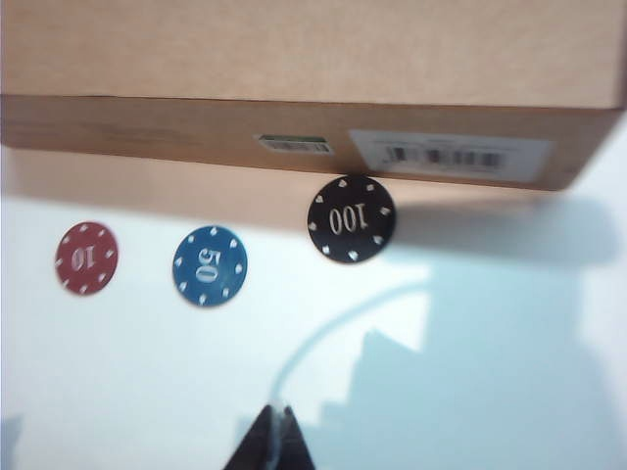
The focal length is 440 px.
[request] What's the distance to the black chip seen at (350, 218) from the camera position? Use centimeters.
[reply] 18.8
[request] Distance of the blue chip seen at (210, 265) from the lens? Use centimeters.
[reply] 20.5
[request] Compute the depth of the red chip seen at (85, 257) in camera coordinates. Use centimeters.
[reply] 22.9
